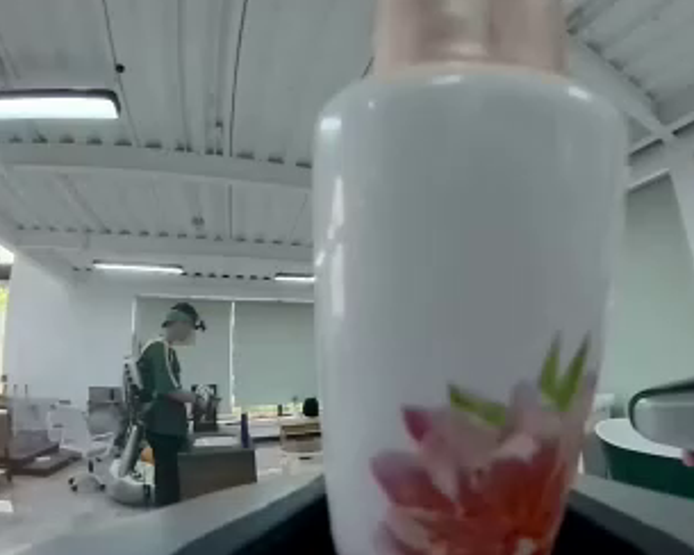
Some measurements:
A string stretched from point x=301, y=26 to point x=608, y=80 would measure 181cm.
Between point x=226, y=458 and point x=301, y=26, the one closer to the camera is point x=301, y=26.
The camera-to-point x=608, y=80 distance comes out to 155cm.
